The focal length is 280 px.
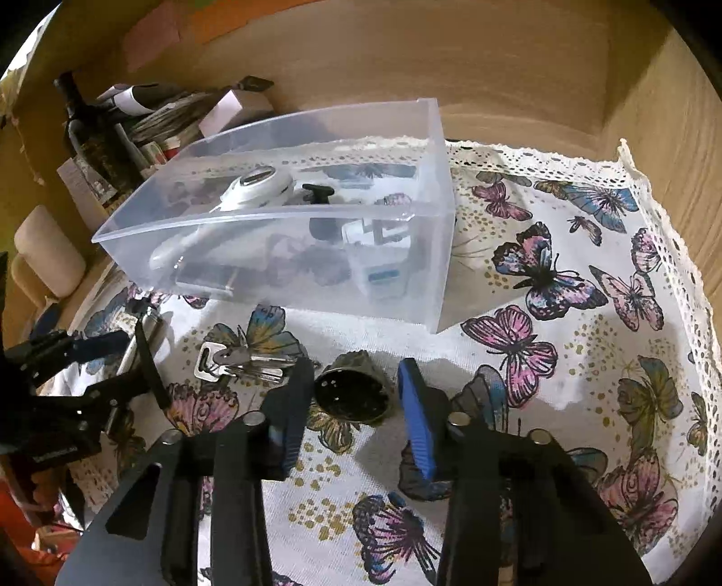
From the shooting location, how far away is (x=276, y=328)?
0.158 m

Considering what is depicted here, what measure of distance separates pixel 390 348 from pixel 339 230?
0.068 m

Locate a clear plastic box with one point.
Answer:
(316,253)

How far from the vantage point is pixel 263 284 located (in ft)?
0.486

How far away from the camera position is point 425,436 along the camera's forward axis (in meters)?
0.072

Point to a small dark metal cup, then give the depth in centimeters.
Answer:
(354,392), 11.4 centimeters

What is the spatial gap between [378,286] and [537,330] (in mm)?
92

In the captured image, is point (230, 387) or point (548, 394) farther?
point (230, 387)

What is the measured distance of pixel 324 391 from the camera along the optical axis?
115mm

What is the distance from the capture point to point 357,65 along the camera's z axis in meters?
0.241

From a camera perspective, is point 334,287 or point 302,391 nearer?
point 302,391

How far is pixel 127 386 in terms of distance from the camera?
0.124 m

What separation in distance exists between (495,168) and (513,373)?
7.93 inches

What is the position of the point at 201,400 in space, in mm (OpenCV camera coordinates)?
(-89, 58, 136)

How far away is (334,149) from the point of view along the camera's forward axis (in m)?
0.268

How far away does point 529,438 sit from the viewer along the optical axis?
65 mm

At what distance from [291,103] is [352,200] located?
0.686 feet

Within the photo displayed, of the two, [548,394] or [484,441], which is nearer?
[484,441]

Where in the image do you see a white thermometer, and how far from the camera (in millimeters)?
[257, 187], 198 millimeters

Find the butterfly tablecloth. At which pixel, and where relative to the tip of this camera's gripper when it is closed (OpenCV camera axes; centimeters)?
(564, 383), offset (10.4, 0.6, -2.3)

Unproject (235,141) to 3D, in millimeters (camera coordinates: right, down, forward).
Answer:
(-123, -163, 236)
